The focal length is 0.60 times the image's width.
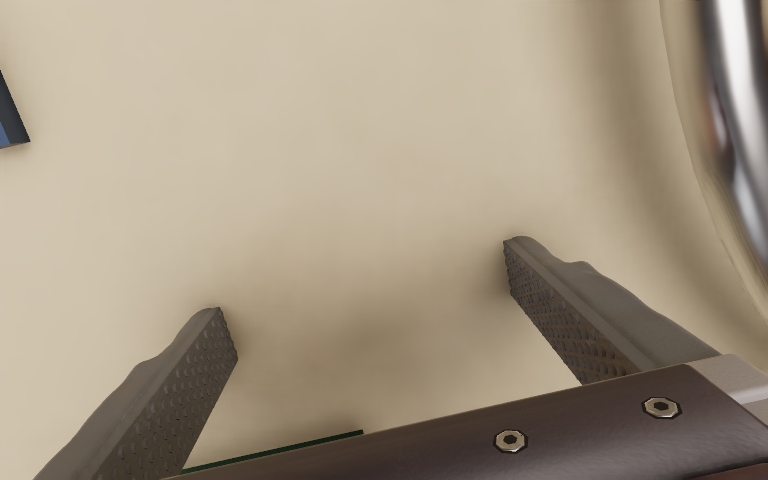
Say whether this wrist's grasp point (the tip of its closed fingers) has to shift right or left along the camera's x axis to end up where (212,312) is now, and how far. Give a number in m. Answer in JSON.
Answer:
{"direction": "left", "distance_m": 0.058}

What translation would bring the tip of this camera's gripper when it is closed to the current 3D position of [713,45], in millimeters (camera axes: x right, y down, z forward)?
(86, -71, -71)

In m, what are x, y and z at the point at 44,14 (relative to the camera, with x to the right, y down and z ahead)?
(-0.110, -0.073, 0.153)

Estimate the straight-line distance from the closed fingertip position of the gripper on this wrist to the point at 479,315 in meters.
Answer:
0.045

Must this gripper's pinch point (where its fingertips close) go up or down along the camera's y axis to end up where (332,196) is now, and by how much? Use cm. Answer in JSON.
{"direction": "up", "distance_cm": 4.0}

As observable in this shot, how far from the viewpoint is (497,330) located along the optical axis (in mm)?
190

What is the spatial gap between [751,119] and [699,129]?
1.1 cm

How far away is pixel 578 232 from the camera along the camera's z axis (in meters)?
0.180

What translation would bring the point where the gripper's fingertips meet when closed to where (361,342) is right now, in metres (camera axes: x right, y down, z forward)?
(-0.003, 0.017, 0.005)

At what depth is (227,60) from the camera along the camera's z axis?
159 millimetres

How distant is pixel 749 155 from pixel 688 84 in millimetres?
24

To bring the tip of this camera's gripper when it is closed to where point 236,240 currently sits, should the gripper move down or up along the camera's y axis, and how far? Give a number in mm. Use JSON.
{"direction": "up", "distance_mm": 24}

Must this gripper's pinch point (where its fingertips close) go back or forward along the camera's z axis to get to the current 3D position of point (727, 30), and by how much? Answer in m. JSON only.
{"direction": "back", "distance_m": 0.073}

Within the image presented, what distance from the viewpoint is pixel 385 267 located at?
181 mm

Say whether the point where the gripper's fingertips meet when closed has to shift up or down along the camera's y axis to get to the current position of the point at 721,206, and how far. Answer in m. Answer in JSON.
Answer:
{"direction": "up", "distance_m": 0.033}

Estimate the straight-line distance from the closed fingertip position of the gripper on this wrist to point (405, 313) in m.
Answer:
0.016

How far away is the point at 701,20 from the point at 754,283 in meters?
0.078

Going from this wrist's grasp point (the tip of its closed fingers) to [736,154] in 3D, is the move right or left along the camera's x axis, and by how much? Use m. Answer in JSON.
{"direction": "right", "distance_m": 0.097}

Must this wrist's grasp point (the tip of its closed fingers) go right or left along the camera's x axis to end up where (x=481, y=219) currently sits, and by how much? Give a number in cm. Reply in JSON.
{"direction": "right", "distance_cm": 4.3}

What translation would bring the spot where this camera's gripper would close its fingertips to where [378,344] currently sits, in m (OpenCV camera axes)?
(0.004, 0.018, 0.005)
